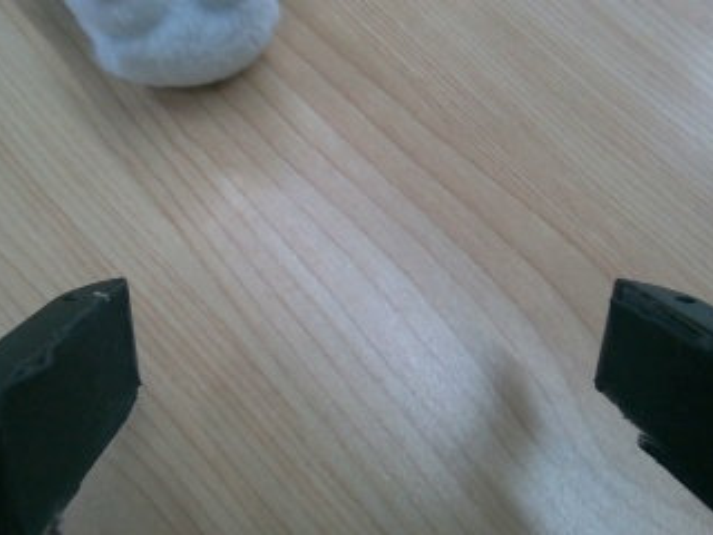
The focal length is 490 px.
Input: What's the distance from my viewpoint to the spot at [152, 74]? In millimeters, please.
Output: It's about 127 mm away.
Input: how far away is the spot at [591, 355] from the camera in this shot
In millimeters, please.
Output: 124 mm, roughly.
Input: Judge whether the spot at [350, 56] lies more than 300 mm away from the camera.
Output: no
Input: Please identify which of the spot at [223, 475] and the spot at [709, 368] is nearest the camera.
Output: The nearer one is the spot at [709, 368].
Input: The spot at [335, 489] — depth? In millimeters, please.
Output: Depth: 107 mm.
